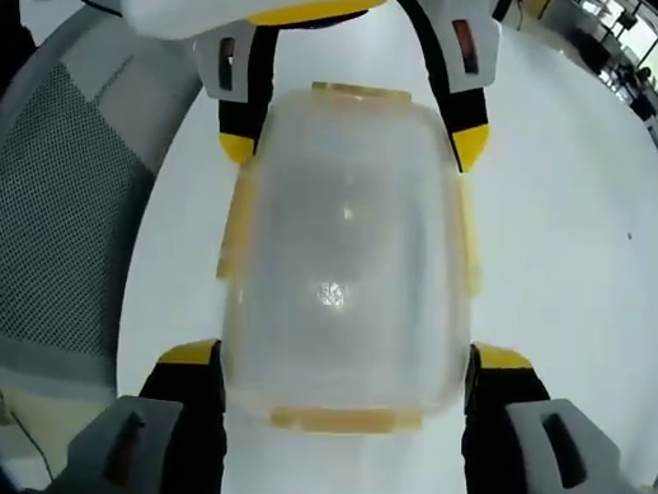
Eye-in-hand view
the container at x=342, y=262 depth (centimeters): 16
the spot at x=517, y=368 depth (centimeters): 7
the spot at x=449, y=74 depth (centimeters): 8
